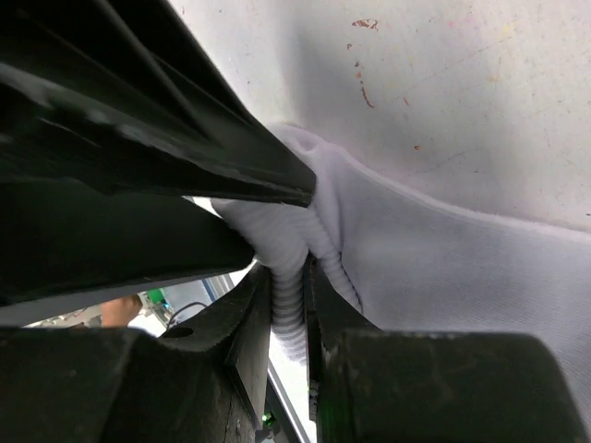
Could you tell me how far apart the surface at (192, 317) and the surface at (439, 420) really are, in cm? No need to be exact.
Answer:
7 cm
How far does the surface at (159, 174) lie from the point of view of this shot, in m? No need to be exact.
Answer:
0.07 m
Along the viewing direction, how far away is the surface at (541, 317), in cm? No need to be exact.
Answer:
9 cm
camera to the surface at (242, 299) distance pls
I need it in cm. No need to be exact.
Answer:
10 cm
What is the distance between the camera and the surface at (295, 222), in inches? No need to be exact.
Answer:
5 in
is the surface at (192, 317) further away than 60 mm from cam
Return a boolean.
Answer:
true
